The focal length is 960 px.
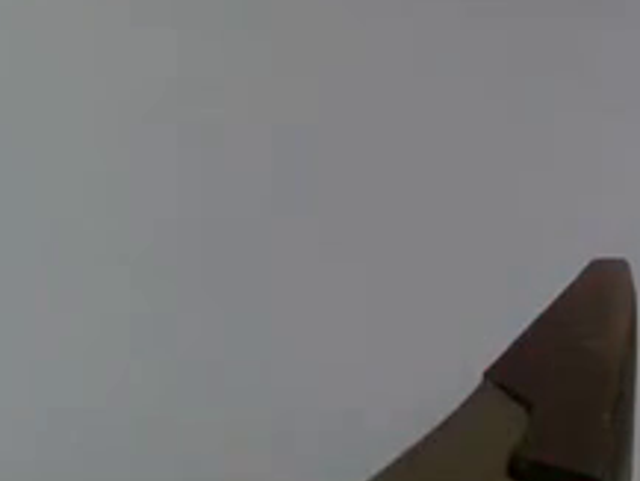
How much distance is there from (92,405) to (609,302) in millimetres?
133

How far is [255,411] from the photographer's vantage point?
0.629 feet

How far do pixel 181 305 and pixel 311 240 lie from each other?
28 mm

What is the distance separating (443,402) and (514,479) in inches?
4.93

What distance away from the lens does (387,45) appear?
21.3 centimetres

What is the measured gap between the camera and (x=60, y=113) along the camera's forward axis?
0.733 ft

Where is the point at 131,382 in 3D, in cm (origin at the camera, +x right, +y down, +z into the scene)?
(-3.4, 2.6, 19.9)

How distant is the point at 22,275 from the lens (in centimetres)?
21.2

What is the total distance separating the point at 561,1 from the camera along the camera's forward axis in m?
0.207

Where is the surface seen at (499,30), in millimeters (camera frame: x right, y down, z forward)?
(40, -47, 208)

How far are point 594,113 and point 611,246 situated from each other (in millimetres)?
30

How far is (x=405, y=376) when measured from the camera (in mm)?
187

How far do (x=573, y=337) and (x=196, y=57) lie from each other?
0.157 meters

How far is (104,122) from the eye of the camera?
8.69 inches

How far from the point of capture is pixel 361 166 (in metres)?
0.204

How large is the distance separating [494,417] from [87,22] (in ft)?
0.606

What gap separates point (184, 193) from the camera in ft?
0.692

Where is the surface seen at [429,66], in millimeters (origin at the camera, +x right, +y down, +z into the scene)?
(24, -38, 209)
